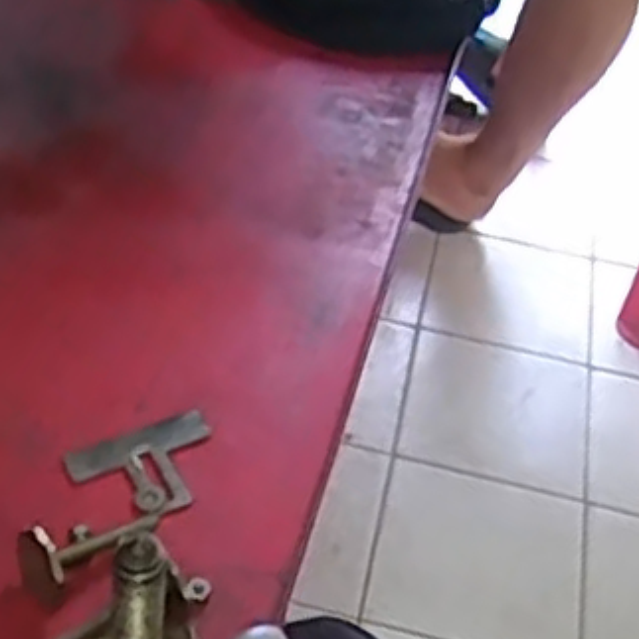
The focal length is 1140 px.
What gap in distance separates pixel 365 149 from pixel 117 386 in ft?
0.888

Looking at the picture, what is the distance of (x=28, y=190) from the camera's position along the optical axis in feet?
2.278

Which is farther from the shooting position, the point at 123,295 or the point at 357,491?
the point at 357,491

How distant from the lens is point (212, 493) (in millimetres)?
536

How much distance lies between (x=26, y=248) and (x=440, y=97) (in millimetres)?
321

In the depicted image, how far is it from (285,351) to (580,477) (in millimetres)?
722

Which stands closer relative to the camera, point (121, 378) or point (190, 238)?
point (121, 378)

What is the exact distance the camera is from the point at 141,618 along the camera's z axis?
419mm

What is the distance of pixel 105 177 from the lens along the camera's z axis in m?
0.717

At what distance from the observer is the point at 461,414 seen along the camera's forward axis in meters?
1.304

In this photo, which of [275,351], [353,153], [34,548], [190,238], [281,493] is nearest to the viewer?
[34,548]

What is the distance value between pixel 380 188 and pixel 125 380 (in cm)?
23.6

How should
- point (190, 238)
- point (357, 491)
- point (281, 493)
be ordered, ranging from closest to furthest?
point (281, 493) → point (190, 238) → point (357, 491)

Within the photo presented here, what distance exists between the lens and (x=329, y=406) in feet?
1.914

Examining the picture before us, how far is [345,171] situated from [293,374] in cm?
19.8

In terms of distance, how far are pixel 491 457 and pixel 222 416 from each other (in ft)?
2.393

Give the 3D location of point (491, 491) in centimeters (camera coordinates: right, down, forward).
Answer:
(17.8, 17.9, 120.9)

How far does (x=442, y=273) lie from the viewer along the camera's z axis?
61.31 inches

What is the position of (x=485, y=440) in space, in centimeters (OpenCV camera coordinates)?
(18.2, 13.2, 127.7)

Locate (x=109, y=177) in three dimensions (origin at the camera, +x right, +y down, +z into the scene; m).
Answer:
(-0.133, -0.090, 0.717)

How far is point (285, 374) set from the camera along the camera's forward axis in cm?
59.4

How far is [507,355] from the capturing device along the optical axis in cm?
136.2

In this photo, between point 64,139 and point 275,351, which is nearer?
point 275,351
